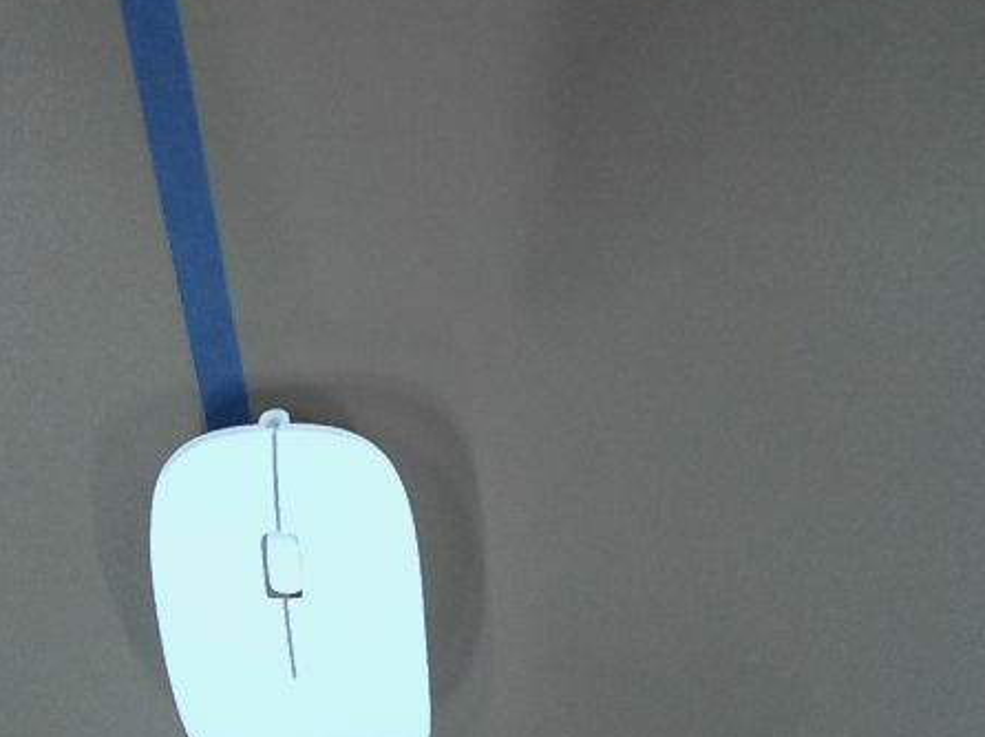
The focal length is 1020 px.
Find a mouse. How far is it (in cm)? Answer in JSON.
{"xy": [283, 539], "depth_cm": 20.9}
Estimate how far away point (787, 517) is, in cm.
23.0
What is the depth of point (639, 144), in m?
0.190
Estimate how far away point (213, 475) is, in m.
0.209
